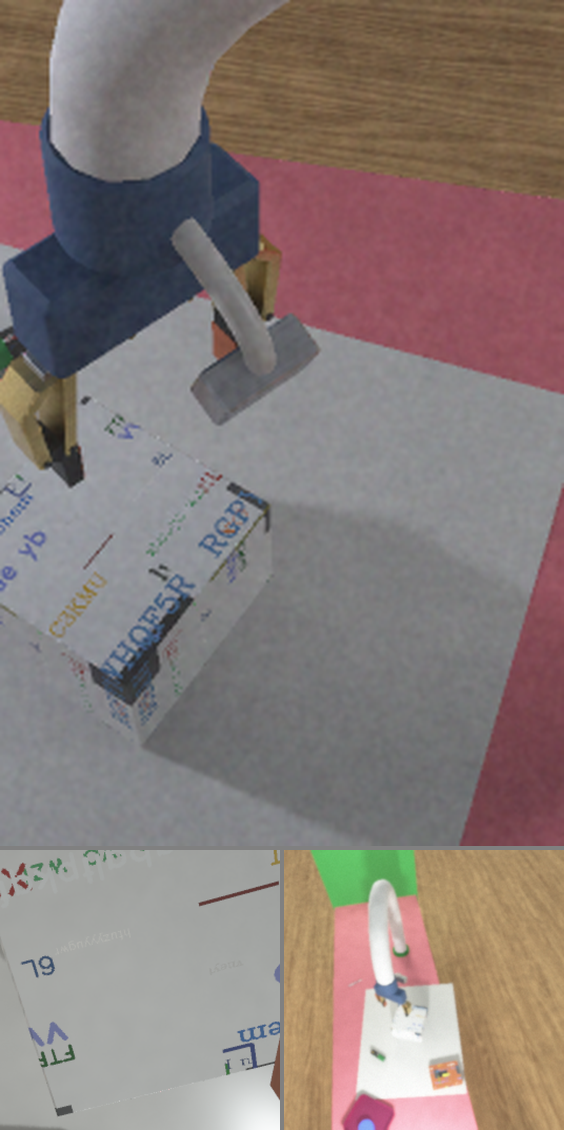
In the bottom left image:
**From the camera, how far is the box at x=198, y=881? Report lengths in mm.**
161 mm

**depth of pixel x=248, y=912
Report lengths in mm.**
169 mm

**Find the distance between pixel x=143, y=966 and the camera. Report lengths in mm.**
170 mm

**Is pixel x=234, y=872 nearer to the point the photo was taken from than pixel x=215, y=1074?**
yes

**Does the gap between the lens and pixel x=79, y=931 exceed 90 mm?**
yes

